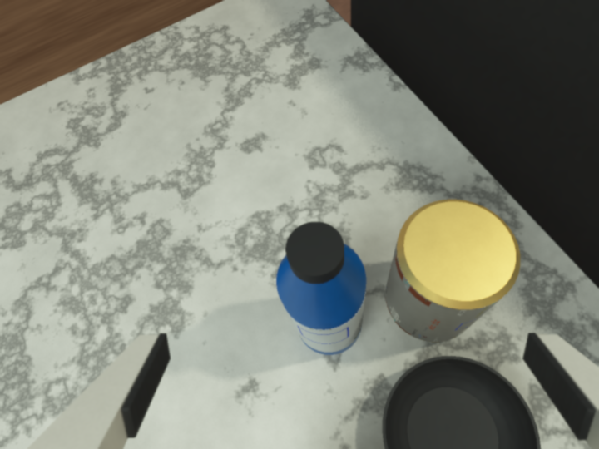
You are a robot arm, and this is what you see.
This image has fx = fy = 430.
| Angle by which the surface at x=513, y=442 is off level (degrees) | 40 |
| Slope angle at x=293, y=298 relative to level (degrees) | 66 |
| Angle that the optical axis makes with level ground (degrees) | 64 |
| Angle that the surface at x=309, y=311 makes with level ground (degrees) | 66 |
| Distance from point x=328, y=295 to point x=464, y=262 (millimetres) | 89 |
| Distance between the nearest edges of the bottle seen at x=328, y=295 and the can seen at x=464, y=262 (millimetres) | 22 |
